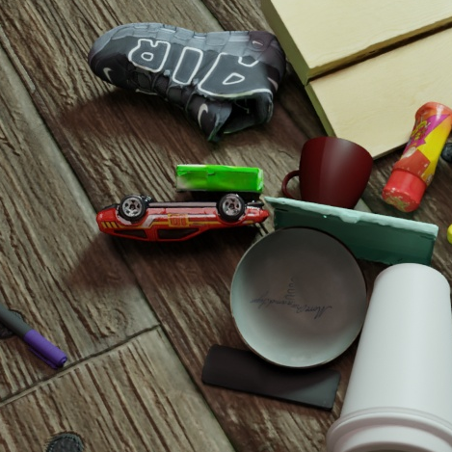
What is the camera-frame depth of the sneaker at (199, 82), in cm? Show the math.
Edge pixels: (87, 63), (283, 78)
Actual span across the view ≈ 24.8 cm
Span in the image = sqrt((283 - 87)^2 + (78 - 63)^2) = 197 px
Focal length ≈ 880 px
Distance = focal length * actual span / span in the image = 880 * 24.8 / 197 = 110.8 cm
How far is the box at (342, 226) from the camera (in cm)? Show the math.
Edge pixels: (264, 202), (438, 234)
Actual span across the view ≈ 19.5 cm
Span in the image = sqrt((438 - 264)^2 + (234 - 202)^2) = 177 px
Distance = focal length * actual span / span in the image = 880 * 19.5 / 177 = 96.9 cm
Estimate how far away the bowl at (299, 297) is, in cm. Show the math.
Edge pixels: (296, 227), (296, 368)
Actual span across the view ≈ 15.1 cm
Span in the image = 368 - 227 = 141 px
Distance = focal length * actual span / span in the image = 880 * 15.1 / 141 = 94.2 cm
